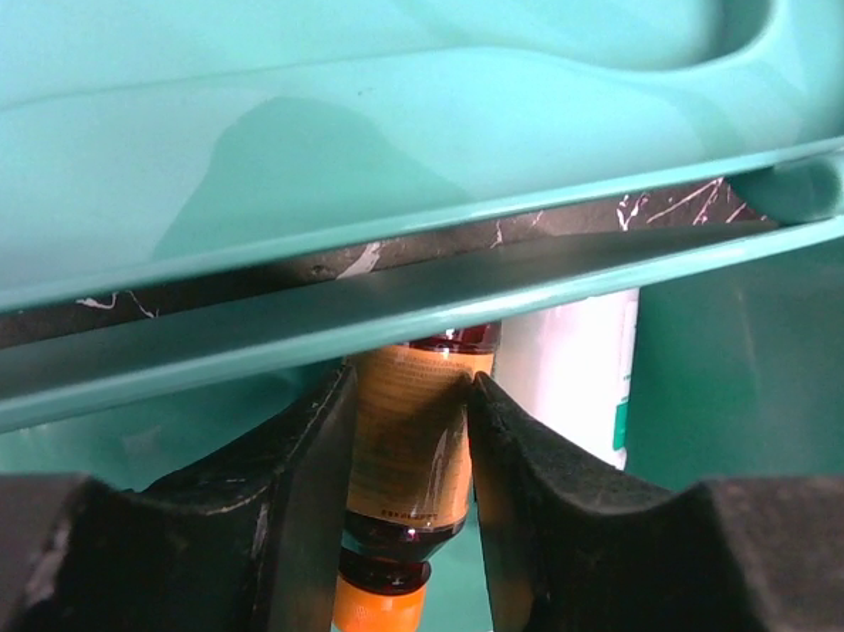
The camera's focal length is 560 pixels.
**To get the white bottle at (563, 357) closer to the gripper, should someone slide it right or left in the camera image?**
left

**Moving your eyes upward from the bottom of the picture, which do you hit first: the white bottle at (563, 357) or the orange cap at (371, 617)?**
the orange cap

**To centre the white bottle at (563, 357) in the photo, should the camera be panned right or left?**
right

